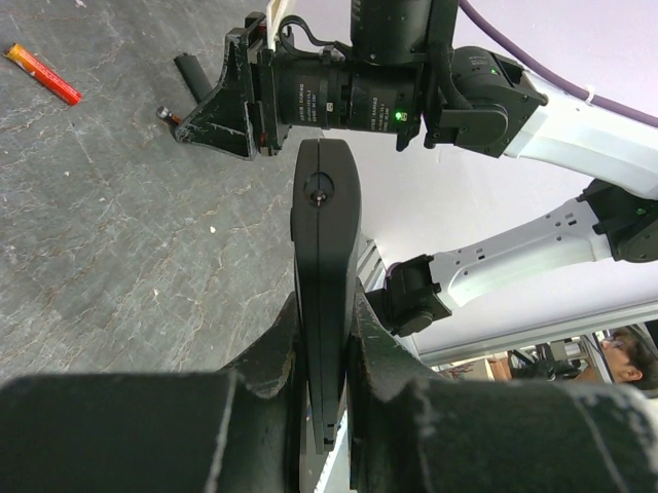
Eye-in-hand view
> I'd like the distance from the camera to the surface at 199,231.
[A] 21 in [B] 32 in [C] 14 in [D] 9 in
[C]
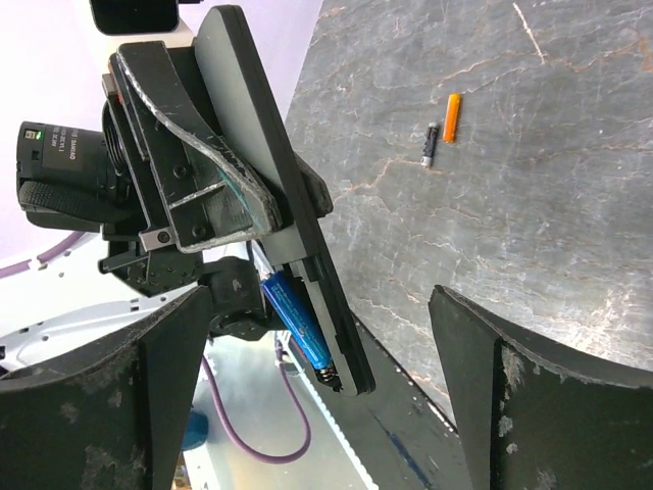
> I'd like the distance from the camera to the surface at 487,348.
[A] 1 in [B] 2 in [C] 4 in
[C]
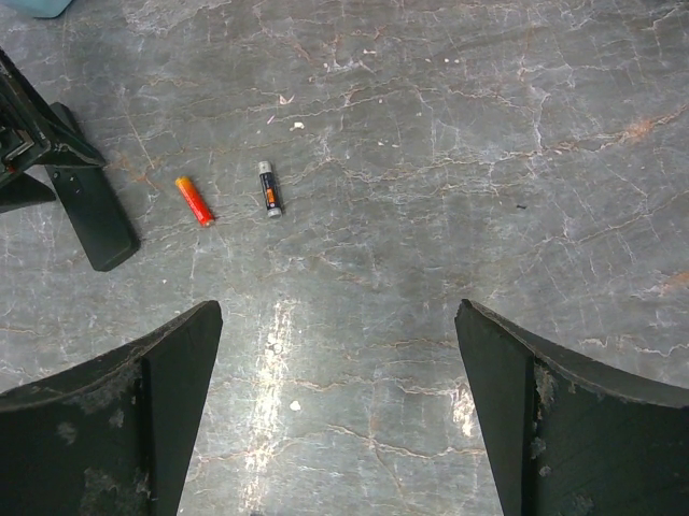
> I'd like the distance from the camera to the surface at 188,234.
[A] 13 in [B] 31 in [C] 20 in
[A]
